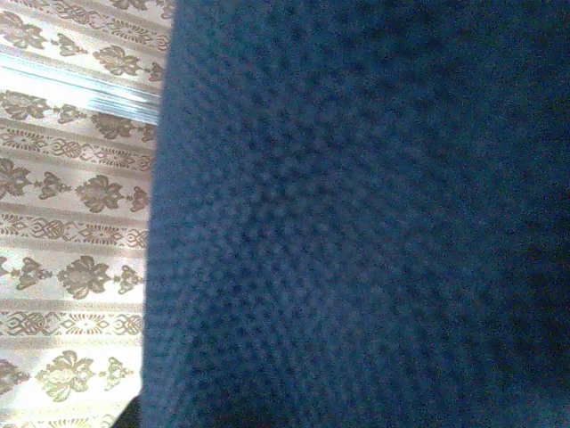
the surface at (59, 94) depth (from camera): 59.4 centimetres
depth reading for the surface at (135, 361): 53.8 centimetres
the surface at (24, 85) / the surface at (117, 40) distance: 18.4 centimetres
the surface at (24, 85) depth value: 57.2 centimetres
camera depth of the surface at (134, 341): 54.5 centimetres
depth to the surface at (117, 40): 53.6 centimetres
